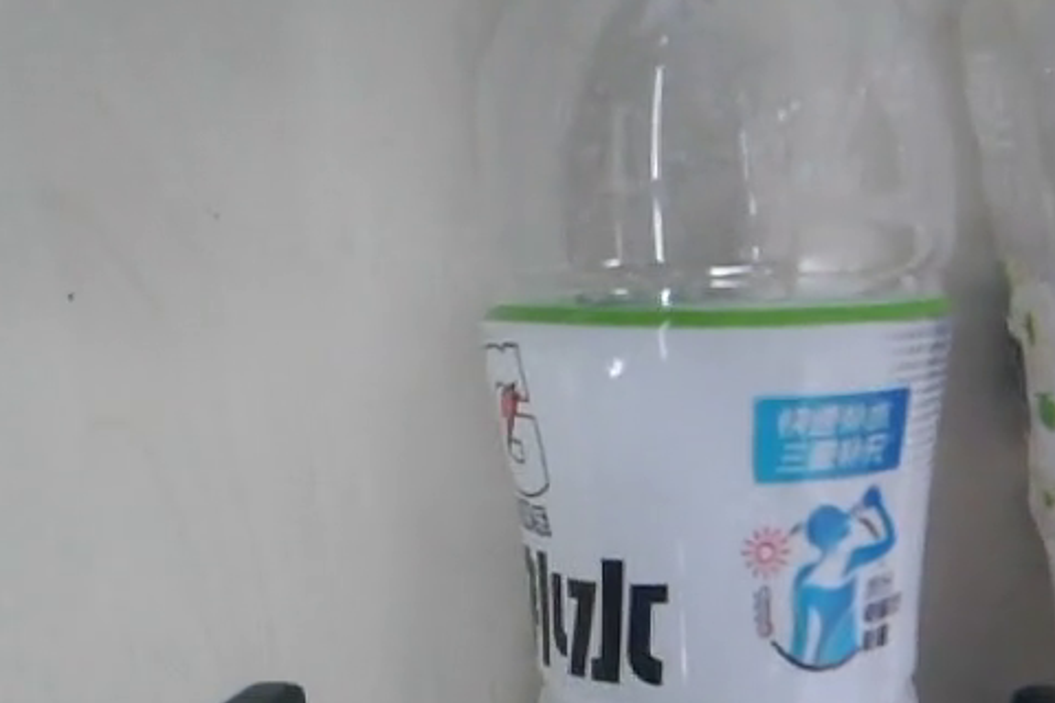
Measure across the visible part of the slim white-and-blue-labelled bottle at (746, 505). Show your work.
Physical size ≈ 5.8 cm
Edge pixels: (517, 505), (926, 505)
Size in pixels = 926 - 517 = 409 px
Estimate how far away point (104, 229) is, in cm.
15.9
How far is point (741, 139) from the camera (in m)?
0.138
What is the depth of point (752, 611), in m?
0.142
